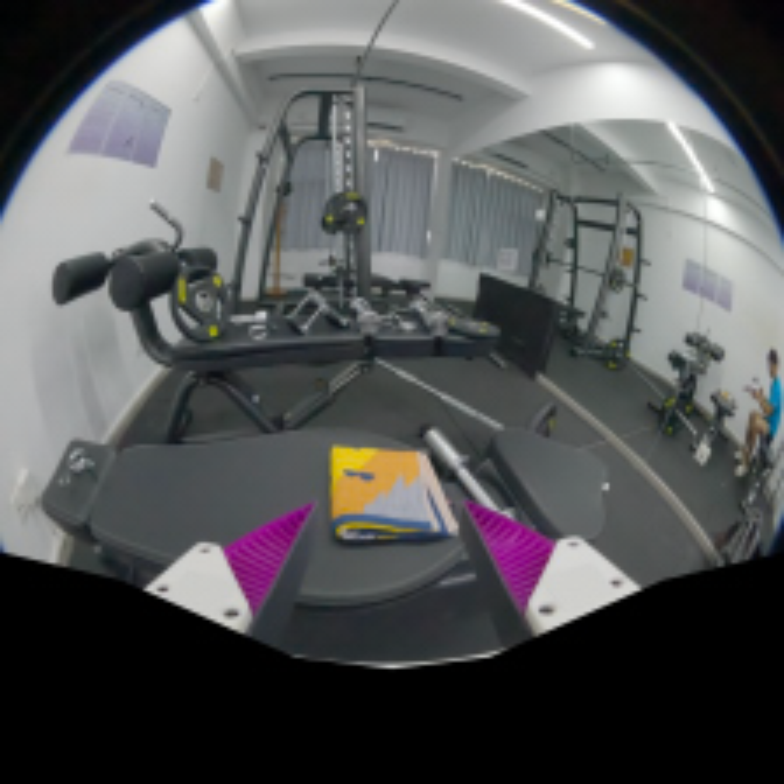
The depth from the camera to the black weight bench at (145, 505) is 35.5 cm.
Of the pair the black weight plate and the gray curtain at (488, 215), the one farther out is the gray curtain.
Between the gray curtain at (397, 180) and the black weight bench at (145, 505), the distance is 516.2 cm.
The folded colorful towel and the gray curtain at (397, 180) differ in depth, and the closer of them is the folded colorful towel.
